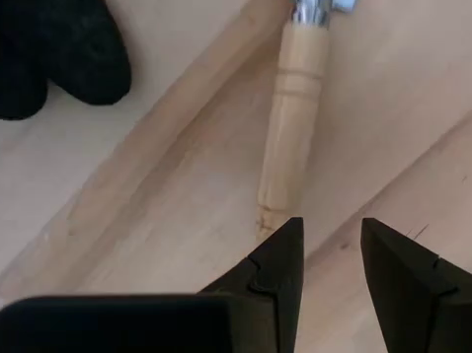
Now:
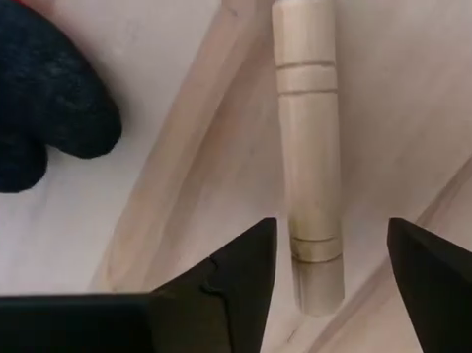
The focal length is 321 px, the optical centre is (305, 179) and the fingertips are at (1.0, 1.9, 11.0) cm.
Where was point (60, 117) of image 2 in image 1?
[80, 64]
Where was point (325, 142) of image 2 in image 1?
[302, 136]
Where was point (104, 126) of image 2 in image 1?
[117, 81]
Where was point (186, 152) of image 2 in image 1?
[178, 121]
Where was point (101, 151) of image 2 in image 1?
[108, 101]
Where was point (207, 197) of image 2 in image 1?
[187, 163]
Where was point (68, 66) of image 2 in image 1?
[99, 23]
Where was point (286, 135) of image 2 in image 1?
[274, 125]
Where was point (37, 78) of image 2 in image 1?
[68, 25]
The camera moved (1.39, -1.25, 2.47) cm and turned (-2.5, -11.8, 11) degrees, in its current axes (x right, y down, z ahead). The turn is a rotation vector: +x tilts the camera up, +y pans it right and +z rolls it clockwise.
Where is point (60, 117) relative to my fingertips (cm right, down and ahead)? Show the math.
Match in image 1: (80, 64)
Lens distortion: small
With the camera's turn undone = (80, 64) rotated by (2.5, 11.8, -11) degrees = (148, 97)
Parallax in x = 148 - 60 = 88 px
Pixels from centre = 148 - 305 = -157 px
Depth = (focal length * move right - pixels from centre * move ahead) / parallax = (321 * 1.39 - (-157) * 2.47) / 88 = (446.19 - (-387.79)) / 88 = 833.98 / 88 = 9.5 cm
Right of the camera = (x - centre x) * depth / focal length = (60 - 305) * 9.5 / 321 = -7.3 cm
Down from the camera = (y - centre y) * depth / focal length = (117 - 179) * 9.5 / 321 = -1.8 cm
Offset = (right, down, depth) - fingertips = (-7.3, -1.8, 9.5) - (1.0, 1.9, 11.0) = (-8.3, -3.7, -1.5) cm
Would closing now pinch that exact spot? no
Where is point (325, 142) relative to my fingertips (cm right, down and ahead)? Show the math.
Match in image 1: (302, 136)
Lens distortion: small
With the camera's turn undone = (302, 136) rotated by (2.5, 11.8, -11) degrees = (359, 116)
Parallax in x = 359 - 325 = 34 px
Pixels from centre = 359 - 305 = 54 px
Depth = (focal length * move right - pixels from centre * move ahead) / parallax = (321 * 1.39 - 54 * 2.47) / 34 = (446.19 - 133.38) / 34 = 312.81 / 34 = 9.2 cm
Right of the camera = (x - centre x) * depth / focal length = (325 - 305) * 9.2 / 321 = 0.6 cm
Down from the camera = (y - centre y) * depth / focal length = (142 - 179) * 9.2 / 321 = -1.1 cm
Offset = (right, down, depth) - fingertips = (0.6, -1.1, 9.2) - (1.0, 1.9, 11.0) = (-0.4, -3.0, -1.8) cm
Would closing now pinch that exact spot? no
